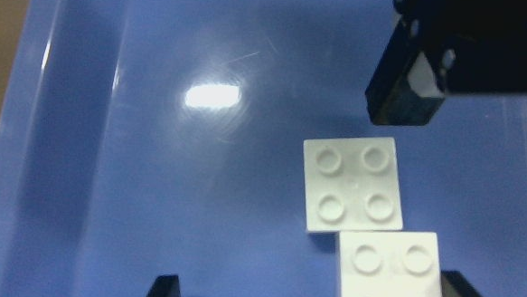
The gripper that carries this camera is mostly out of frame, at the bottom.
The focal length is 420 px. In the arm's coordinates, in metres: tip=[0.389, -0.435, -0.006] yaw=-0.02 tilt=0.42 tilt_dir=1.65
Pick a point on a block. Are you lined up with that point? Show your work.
Block: pixel (351, 177)
Where the gripper would land: (304, 282)
Gap right in the image ~ 0.017 m
Gap up in the image ~ 0.035 m
Image right, in the arm's axes = (cos(yaw), sin(yaw)) = (cos(-0.02), sin(-0.02)) = (1.000, -0.020)
Image up, in the arm's axes = (-sin(yaw), cos(yaw)) = (0.020, 1.000)
Move = gap right * image right + gap up * image up = 0.017 * (1.000, -0.020) + 0.035 * (0.020, 1.000) = (0.018, 0.035) m
New position = tip + move = (0.389, -0.435) + (0.018, 0.035) = (0.407, -0.400) m
Length of the move = sqrt(0.018**2 + 0.035**2) = 0.039 m
Lined up (within 0.02 m)? 0.039 >= 0.02, so no
